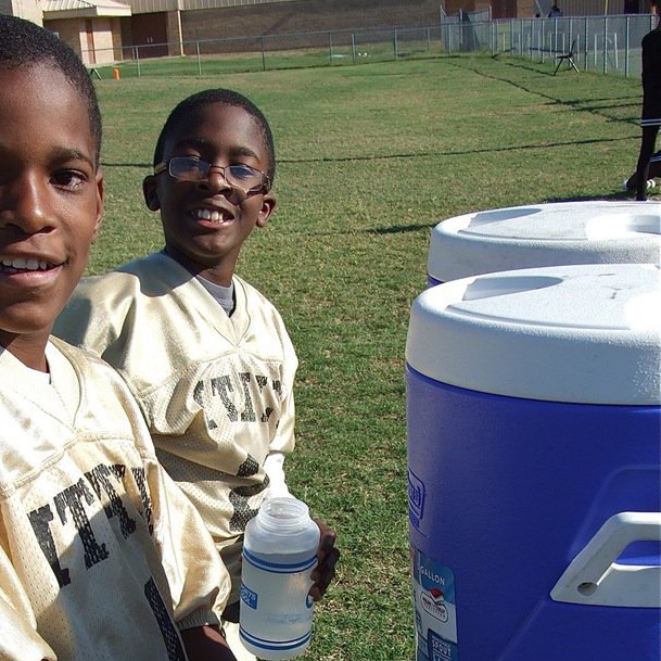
<question>Next: depth of the boy wearing eyeglasses at x=207, y=340 minus depth of the spot at x=507, y=567. Give it in metres.</question>
<answer>1.05 metres</answer>
<question>Distance from camera to the spot at x=8, y=62 minus distance to the spot at x=642, y=551: what is it? Give it in metres.</question>
<answer>0.26 metres</answer>
<question>Estimate the distance that separates the boy wearing eyeglasses at x=207, y=340 and the spot at x=642, y=551. Give it in metres.</question>
<answer>1.19 metres</answer>
<question>How far does the eyeglasses at x=207, y=169 lie from the point of view of this shot? Give it in metres.</question>
<answer>2.57 metres</answer>
<question>What is the distance between the camera and the spot at x=157, y=359? Give it in metres.</question>
<answer>2.50 metres</answer>
<question>Any idea how far the eyeglasses at x=207, y=169 is from the spot at x=8, y=62? Give it in metres.</question>
<answer>0.85 metres</answer>
<question>How far is the spot at x=157, y=359 from the spot at x=507, y=567? Give it in metres.</question>
<answer>1.09 metres</answer>
